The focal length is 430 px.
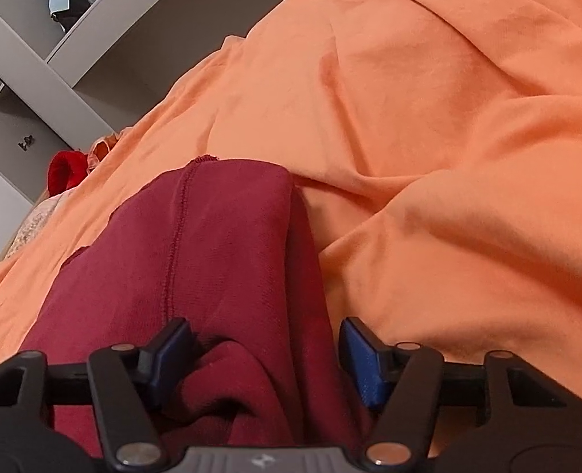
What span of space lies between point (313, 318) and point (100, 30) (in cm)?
183.6

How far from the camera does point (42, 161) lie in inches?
77.58

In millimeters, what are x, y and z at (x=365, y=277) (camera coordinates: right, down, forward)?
(29, 16, 163)

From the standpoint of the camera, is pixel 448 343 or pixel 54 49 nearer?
pixel 448 343

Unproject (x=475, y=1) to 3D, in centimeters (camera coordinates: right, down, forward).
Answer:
(9.1, -11.3, 16.9)

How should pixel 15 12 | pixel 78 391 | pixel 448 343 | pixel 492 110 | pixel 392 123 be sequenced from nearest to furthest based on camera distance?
pixel 78 391
pixel 448 343
pixel 492 110
pixel 392 123
pixel 15 12

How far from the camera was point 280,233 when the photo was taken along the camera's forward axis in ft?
0.49

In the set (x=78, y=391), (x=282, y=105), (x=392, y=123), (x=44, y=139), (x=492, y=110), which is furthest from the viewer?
(x=44, y=139)

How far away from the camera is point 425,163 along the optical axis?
189 mm

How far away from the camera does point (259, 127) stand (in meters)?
0.30

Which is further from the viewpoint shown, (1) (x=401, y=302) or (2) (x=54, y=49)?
(2) (x=54, y=49)

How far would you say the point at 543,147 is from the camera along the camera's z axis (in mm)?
136

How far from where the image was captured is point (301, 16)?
1.354 ft

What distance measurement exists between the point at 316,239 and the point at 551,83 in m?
0.12

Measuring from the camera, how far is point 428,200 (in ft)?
0.49

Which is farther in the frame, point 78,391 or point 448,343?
point 448,343

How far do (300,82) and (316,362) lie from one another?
22.5 centimetres

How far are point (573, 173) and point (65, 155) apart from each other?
1.44 metres

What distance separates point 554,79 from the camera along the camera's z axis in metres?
0.14

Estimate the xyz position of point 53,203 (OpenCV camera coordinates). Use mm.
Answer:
(-642, -87, 1022)

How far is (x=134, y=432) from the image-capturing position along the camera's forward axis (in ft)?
0.20

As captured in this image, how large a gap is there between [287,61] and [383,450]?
0.35 metres

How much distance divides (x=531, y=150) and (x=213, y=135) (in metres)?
0.29
